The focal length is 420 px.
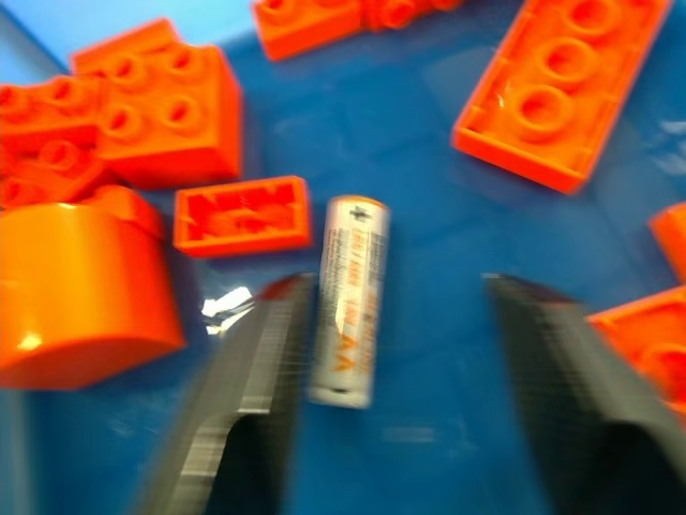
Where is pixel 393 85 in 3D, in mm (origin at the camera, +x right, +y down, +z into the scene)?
(17, -51, 125)

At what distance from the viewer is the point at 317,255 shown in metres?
0.11

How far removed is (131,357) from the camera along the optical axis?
98mm

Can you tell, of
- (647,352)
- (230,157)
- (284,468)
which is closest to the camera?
(284,468)

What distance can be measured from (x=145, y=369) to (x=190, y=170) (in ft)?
0.17

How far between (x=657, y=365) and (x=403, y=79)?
0.318 ft

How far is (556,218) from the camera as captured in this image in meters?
0.11

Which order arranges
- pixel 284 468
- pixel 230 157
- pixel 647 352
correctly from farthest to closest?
pixel 230 157
pixel 647 352
pixel 284 468

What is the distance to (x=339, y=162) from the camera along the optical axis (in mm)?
119

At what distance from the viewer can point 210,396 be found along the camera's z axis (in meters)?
0.06

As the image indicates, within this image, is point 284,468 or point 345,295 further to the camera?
point 345,295

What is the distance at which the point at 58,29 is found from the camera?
5.60 inches

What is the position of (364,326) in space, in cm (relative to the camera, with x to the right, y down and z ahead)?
(0.6, 1.6, 9.8)

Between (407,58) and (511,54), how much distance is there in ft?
0.10

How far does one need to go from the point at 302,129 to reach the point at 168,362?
0.07m

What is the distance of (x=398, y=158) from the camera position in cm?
11.7

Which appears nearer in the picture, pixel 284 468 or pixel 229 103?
pixel 284 468

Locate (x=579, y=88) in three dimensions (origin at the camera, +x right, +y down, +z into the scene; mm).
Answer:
(62, -43, 108)

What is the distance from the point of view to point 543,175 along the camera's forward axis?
10.6 cm

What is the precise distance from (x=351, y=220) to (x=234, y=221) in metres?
0.03

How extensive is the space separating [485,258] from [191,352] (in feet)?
0.25

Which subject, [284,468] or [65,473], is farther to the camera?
[65,473]

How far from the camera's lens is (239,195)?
10.8cm
